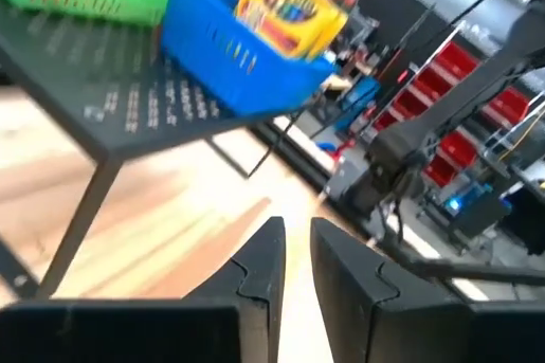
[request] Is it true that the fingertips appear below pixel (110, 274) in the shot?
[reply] no
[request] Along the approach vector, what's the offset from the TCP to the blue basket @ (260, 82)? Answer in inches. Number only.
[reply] 5.7
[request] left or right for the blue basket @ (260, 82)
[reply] left
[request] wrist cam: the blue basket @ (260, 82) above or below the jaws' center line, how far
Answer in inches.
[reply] 1.4 up
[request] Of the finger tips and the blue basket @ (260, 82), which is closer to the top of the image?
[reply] the blue basket @ (260, 82)
